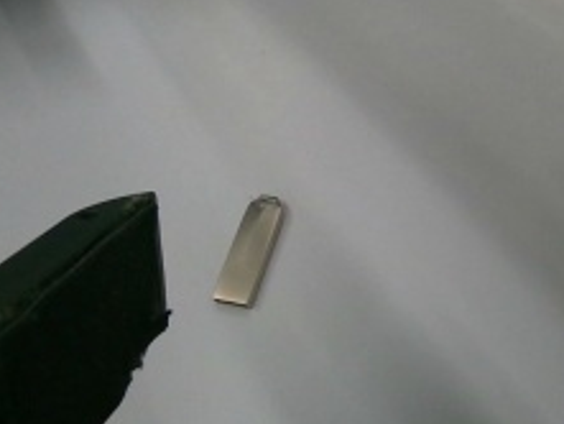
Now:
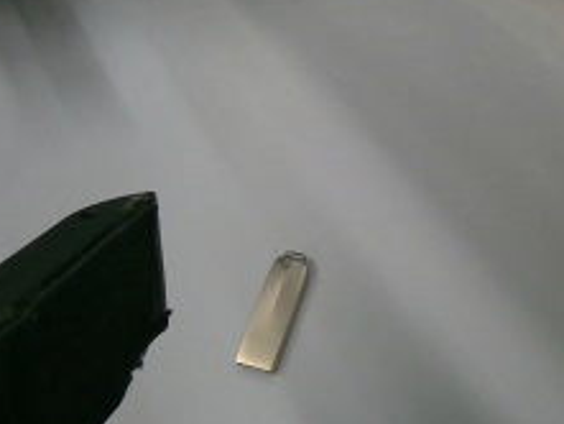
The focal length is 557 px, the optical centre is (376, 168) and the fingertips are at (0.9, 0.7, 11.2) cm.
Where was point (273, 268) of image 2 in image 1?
[247, 211]
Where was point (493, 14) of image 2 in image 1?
out of view
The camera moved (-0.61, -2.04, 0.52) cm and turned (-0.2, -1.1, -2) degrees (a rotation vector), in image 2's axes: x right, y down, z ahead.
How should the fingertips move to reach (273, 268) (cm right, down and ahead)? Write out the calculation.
Same point in image 1: (247, 211)
Lens distortion: small
With the camera's turn undone = (247, 211) rotated by (0.2, 1.1, 2) degrees = (257, 205)
Shift in y = 205 - 268 = -63 px
Pixels from centre = 205 - 168 = 37 px
Depth = (focal length · move down - pixels from centre · move ahead) / shift = (557 · (-2.04) - 37 · 0.52) / (-63) = (-1136.28 - 19.24) / (-63) = -1155.52 / (-63) = 18.3 cm
Right of the camera = (x - centre x) · depth / focal length = (273 - 376) · 18.3 / 557 = -3.4 cm
Down from the camera = (y - centre y) · depth / focal length = (268 - 168) · 18.3 / 557 = 3.3 cm
Offset = (right, down, depth) - fingertips = (-3.4, 3.3, 18.3) - (0.9, 0.7, 11.2) = (-4.3, 2.6, 7.1) cm
If I closed now, would that point be between the fingertips? no
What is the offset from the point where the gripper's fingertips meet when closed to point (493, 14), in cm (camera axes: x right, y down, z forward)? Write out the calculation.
Same point in image 1: out of view, so can't triangulate
Estimated depth ≈ 24.7 cm
Right of the camera = (x - centre x) · depth / focal length = (493 - 376) · 24.7 / 557 = 5.2 cm
Down from the camera = (y - centre y) · depth / focal length = (14 - 168) · 24.7 / 557 = -6.8 cm
Offset = (right, down, depth) - fingertips = (5.2, -6.8, 24.7) - (0.9, 0.7, 11.2) = (4.3, -7.5, 13.5) cm
If I closed now, would that point be between the fingertips? no
